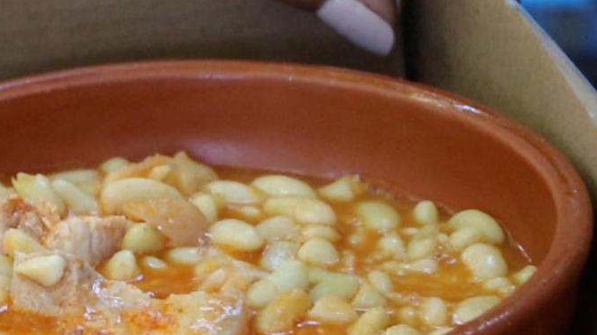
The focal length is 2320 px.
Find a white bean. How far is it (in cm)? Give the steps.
Position in the image: (134, 192)
Endpoints: (100, 196), (176, 188)
Apparent size = √((176 − 100)² + (196 − 188)²) = 76 px
Actual size ≈ 1.7 cm
Depth = focal length × actual size / apparent size = 2320 × 1.7 / 76 = 51.9 cm
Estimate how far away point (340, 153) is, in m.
0.54
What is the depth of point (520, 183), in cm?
49.7
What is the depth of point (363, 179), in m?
0.54
